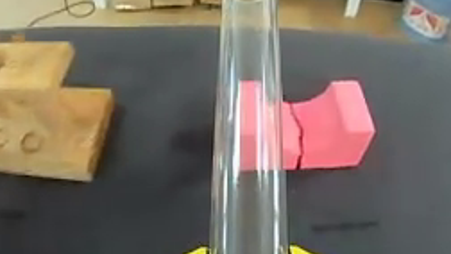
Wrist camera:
the pink foam block located at (337, 127) est. width - 45 mm
